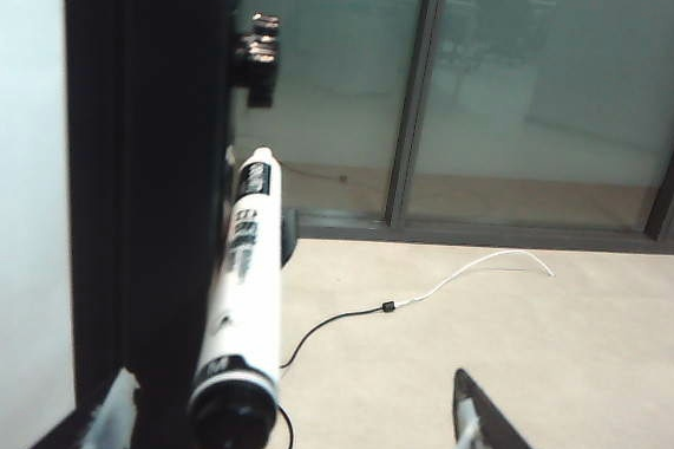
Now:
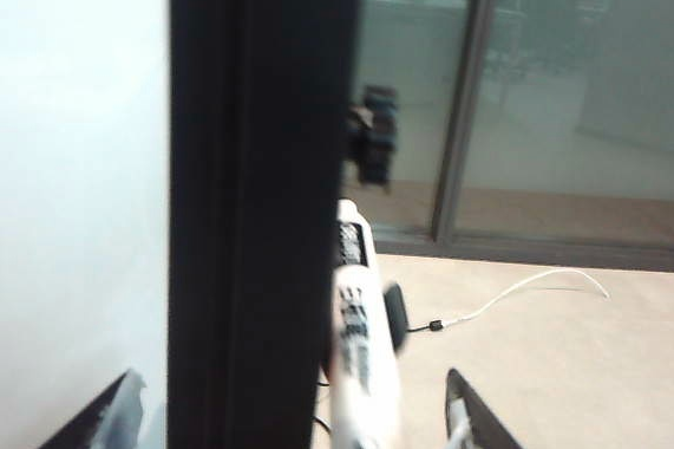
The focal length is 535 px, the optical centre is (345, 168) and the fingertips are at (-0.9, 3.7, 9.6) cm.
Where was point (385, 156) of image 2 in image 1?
[272, 80]
